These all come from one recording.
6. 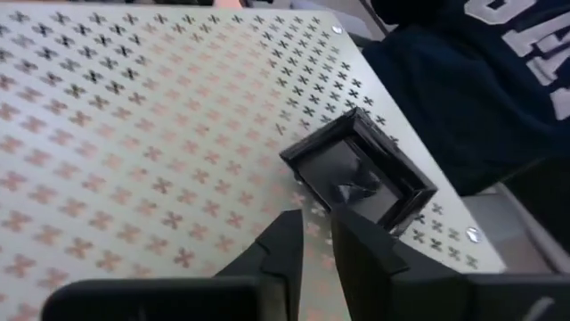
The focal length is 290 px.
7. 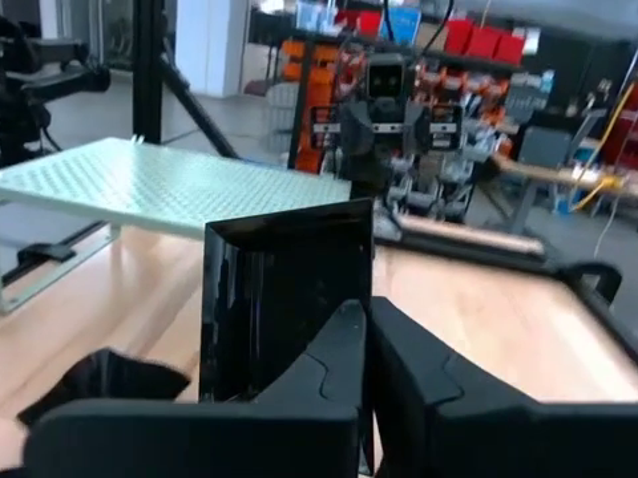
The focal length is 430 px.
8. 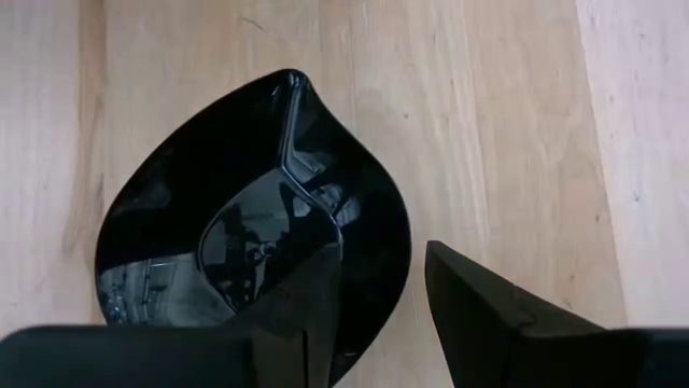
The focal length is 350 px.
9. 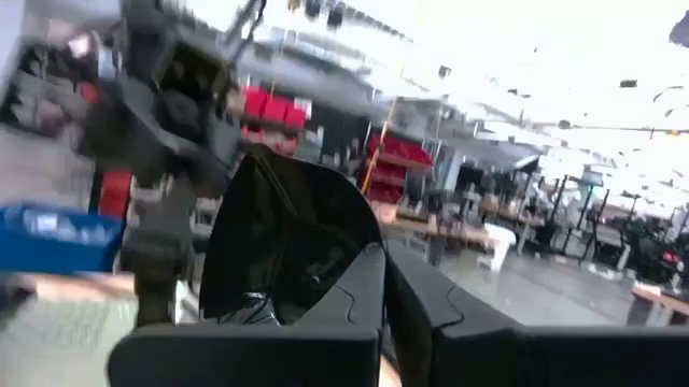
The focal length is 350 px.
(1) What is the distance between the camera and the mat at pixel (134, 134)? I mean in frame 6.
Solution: around 13 cm
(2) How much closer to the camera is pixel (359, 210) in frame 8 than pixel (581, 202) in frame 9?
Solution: 489 cm
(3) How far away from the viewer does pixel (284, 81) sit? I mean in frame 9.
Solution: around 459 cm
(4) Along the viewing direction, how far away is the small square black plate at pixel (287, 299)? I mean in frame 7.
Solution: around 13 cm
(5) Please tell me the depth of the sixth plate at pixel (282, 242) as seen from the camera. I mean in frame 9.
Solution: around 14 cm
